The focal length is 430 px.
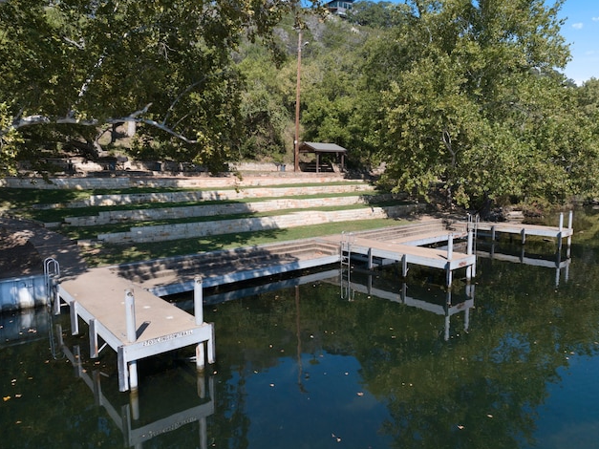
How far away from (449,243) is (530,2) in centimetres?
2141

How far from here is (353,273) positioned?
19.0 m

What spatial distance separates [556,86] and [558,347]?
2275 centimetres

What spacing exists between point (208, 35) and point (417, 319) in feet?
36.7

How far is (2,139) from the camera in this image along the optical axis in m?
10.8

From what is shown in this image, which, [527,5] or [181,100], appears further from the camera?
[527,5]

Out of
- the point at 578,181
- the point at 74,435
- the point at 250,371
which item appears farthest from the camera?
the point at 578,181

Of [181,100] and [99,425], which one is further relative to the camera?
[181,100]

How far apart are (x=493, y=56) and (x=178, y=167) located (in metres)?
23.6

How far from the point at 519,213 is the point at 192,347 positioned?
33783 mm

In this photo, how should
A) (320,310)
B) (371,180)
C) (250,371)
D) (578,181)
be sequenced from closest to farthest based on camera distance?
(250,371) < (320,310) < (578,181) < (371,180)

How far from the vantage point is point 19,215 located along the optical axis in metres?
19.7

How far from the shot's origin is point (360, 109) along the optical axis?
41.5 metres

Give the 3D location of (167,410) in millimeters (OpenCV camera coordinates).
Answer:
(-2561, 3610, 8343)

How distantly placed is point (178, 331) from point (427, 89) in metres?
21.6

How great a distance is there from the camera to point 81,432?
25.1 ft

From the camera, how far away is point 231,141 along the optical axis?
16133 millimetres

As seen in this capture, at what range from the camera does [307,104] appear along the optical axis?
4677cm

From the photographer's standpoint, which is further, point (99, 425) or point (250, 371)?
point (250, 371)

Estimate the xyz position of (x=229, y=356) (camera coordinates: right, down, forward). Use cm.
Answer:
(-172, 327, 1059)

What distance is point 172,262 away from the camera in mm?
15572

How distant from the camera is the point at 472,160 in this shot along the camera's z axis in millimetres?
25320

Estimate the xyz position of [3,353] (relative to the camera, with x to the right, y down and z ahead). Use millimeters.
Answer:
(-7157, 3128, 10378)
